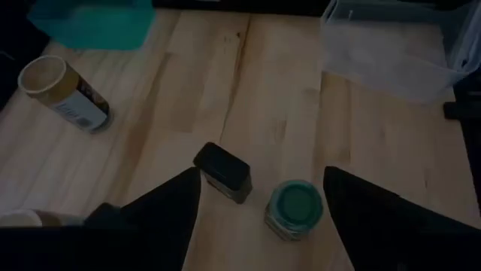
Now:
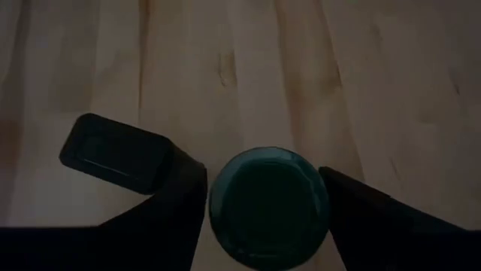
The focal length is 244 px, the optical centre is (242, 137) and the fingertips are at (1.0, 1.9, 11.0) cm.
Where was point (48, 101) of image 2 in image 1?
[166, 119]
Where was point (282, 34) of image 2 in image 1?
[320, 118]
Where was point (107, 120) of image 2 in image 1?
[220, 148]
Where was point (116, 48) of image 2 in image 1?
[214, 96]
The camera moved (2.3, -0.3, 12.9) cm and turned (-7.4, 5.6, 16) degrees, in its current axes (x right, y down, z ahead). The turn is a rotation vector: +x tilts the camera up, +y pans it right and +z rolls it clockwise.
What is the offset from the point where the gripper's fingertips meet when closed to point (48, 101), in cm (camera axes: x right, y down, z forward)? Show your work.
Match in image 1: (166, 119)
Lens distortion: small
With the camera's turn undone = (166, 119) rotated by (7.4, -5.6, -16) degrees = (131, 112)
Parallax in x = 131 − 48 = 83 px
Pixels from centre = 131 − 242 = -111 px
Depth = (focal length × move right − pixels from centre × move ahead) ÷ parallax = (244 × 2.3 − (-111) × 12.9) ÷ 83 = (561.2 − (-1431.9)) ÷ 83 = 1993.1 ÷ 83 = 24.0 cm
Right of the camera ≈ -19.3 cm
Down from the camera ≈ -3.6 cm
Offset = (right, down, depth) − fingertips = (-19.3, -3.6, 24.0) − (1.0, 1.9, 11.0) = (-20.3, -5.5, 13.0) cm
Between the fingers? no
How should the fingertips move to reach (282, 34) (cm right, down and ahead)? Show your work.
Match in image 1: (320, 118)
Lens distortion: small
With the camera's turn undone = (320, 118) rotated by (7.4, -5.6, -16) degrees = (284, 69)
Parallax in y = 69 − 34 = 35 px
Pixels from centre = 69 − 137 = -68 px
Depth = (focal length × move down − pixels from centre × move ahead) ÷ parallax = (244 × (-0.3) − (-68) × 12.9) ÷ 35 = (-73.2 − (-877.2)) ÷ 35 = 804 ÷ 35 = 23.0 cm
Right of the camera ≈ 3.9 cm
Down from the camera ≈ -9.8 cm
Offset = (right, down, depth) − fingertips = (3.9, -9.8, 23.0) − (1.0, 1.9, 11.0) = (2.9, -11.7, 12.0) cm
Between the fingers? no
